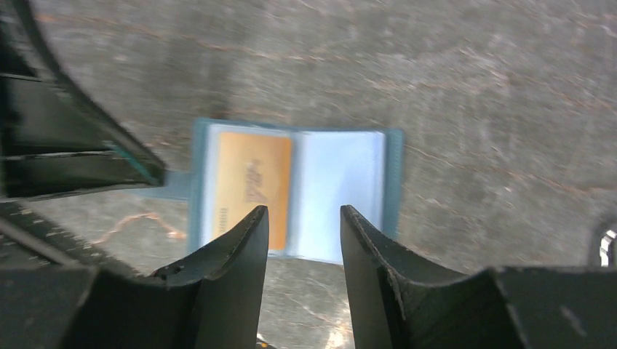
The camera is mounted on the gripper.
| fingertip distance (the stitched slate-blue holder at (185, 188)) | 15.4 cm. |
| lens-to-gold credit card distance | 23.3 cm. |
